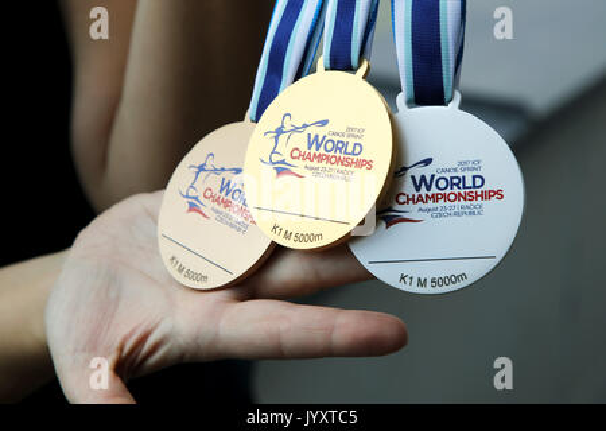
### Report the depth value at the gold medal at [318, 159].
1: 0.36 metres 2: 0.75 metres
1: 0.36 metres

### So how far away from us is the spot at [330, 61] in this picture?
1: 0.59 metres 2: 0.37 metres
2: 0.37 metres

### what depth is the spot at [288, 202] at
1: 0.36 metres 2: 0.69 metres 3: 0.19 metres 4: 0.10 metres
1: 0.36 metres

